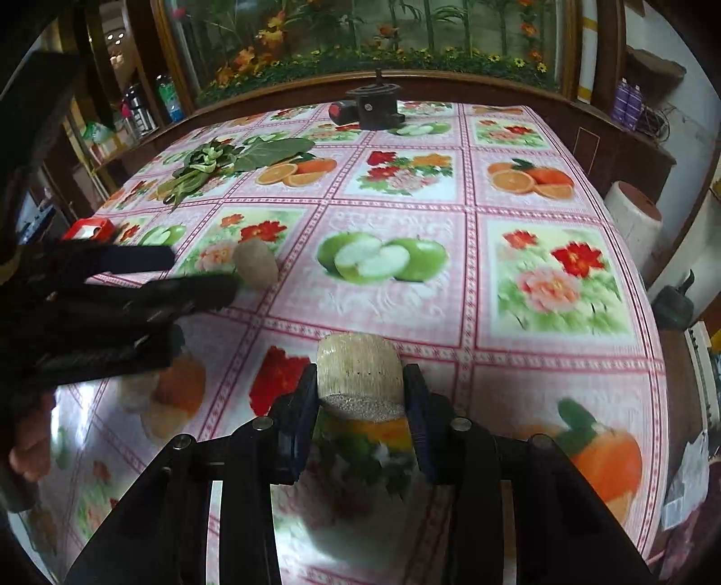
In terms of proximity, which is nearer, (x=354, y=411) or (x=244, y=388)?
(x=354, y=411)

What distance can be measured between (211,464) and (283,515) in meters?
0.061

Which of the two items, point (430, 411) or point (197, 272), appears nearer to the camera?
point (430, 411)

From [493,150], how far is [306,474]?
1.080ft

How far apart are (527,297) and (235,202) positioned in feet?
0.878

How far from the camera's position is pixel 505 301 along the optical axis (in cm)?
14.0

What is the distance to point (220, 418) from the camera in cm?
12.7

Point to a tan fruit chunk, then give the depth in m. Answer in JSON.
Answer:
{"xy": [358, 376], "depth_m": 0.097}

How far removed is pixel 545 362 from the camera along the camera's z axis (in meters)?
0.113

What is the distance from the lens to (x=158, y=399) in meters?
0.135

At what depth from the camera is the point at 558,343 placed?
0.116 m

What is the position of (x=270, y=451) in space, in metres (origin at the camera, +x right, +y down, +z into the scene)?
(-0.026, 0.044, 0.069)

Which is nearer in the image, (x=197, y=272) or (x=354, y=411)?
(x=354, y=411)

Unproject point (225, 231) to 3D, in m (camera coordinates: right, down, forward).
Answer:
(-0.119, -0.061, 0.223)

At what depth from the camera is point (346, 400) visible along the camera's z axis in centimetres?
9.8

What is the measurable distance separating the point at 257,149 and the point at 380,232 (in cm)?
25.1

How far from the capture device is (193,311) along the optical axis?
0.344 ft

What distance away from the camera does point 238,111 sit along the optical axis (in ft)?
3.296

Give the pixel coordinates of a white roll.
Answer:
(633, 221)
